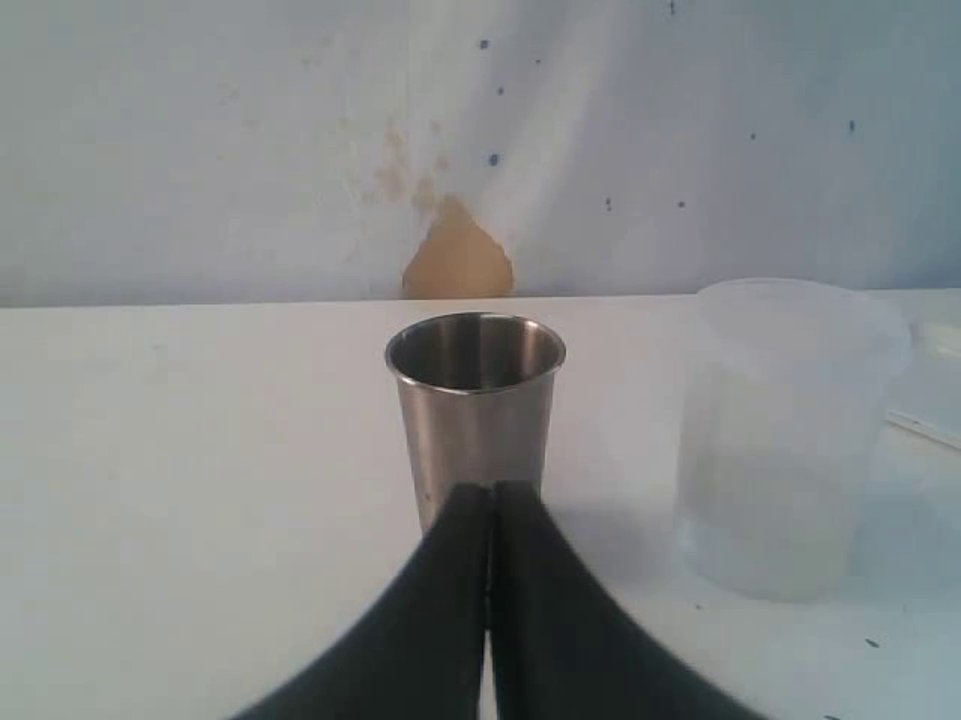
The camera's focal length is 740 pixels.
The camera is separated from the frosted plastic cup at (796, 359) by 12.5 inches.
